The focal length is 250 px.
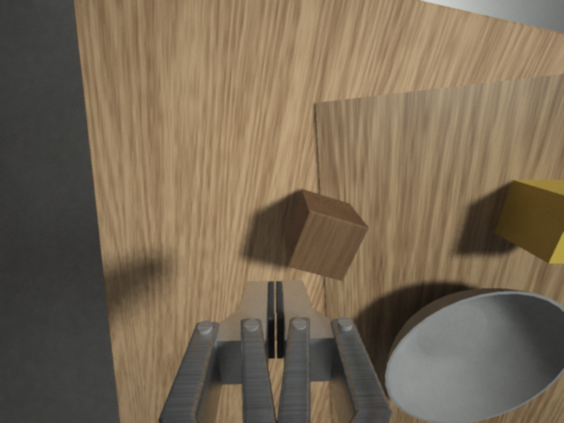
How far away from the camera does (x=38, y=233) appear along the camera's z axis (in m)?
1.11

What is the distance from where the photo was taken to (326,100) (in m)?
0.20

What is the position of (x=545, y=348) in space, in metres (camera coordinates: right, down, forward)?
(0.279, 0.145, 0.270)

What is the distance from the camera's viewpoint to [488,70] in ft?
0.65

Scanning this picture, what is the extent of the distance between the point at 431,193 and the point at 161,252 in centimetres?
26.3

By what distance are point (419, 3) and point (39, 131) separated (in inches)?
50.50

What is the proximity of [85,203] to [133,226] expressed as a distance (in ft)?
3.52

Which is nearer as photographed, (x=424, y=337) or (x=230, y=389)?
(x=424, y=337)

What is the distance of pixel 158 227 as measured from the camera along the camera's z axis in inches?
9.51

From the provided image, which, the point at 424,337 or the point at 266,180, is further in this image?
the point at 424,337

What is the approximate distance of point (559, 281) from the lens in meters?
0.28

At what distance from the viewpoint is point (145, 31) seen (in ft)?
0.60

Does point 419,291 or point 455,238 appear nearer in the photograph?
point 455,238

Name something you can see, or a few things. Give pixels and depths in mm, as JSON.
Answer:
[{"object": "block", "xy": [323, 235], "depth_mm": 187}, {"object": "bowl", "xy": [476, 355], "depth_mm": 307}]

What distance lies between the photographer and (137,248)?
0.818 ft

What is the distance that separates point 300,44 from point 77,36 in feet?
0.53

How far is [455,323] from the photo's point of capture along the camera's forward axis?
290mm

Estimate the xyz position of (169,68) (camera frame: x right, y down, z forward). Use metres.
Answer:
(-0.085, -0.108, 0.192)
